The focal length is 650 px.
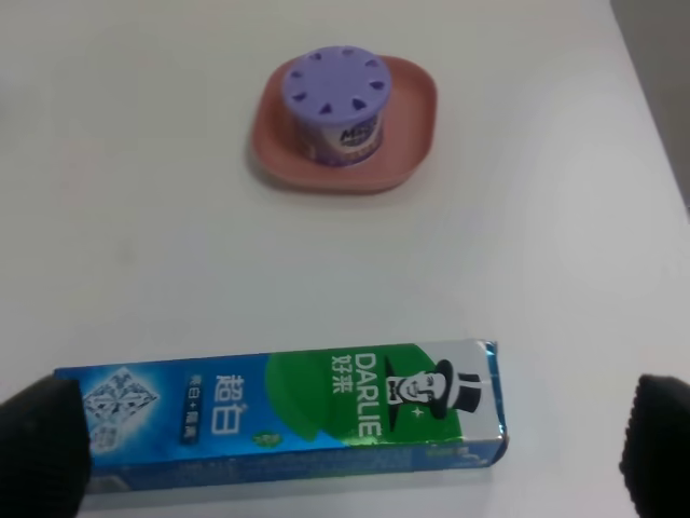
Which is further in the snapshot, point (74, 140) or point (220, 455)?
point (74, 140)

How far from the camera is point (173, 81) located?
564 millimetres

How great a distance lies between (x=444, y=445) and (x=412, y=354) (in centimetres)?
5.1

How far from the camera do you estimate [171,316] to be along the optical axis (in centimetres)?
42.5

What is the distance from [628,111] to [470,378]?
294mm

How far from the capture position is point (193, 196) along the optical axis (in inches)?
19.09

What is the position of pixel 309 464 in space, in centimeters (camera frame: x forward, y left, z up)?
(34.2, 1.7, -10.6)

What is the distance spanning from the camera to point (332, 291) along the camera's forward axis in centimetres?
43.1

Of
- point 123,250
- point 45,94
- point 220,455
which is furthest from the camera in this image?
point 45,94

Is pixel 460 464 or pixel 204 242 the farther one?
pixel 204 242

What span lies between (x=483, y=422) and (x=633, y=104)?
0.324m

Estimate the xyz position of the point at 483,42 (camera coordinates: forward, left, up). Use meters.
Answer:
(0.578, -0.124, 0.194)

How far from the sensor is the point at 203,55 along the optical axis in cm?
58.4

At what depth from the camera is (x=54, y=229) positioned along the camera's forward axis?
0.472 meters

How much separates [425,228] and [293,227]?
9.4cm

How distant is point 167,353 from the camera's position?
16.12 inches

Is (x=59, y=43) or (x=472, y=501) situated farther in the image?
(x=59, y=43)

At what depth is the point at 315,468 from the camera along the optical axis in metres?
0.347

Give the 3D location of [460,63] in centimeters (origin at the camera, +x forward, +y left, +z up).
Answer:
(56.3, -10.2, 17.2)

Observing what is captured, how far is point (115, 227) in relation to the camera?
47.1 cm

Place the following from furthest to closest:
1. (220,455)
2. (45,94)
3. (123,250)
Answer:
1. (45,94)
2. (123,250)
3. (220,455)

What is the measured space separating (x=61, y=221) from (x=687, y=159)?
0.463 m

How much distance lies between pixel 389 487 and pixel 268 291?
0.149 m
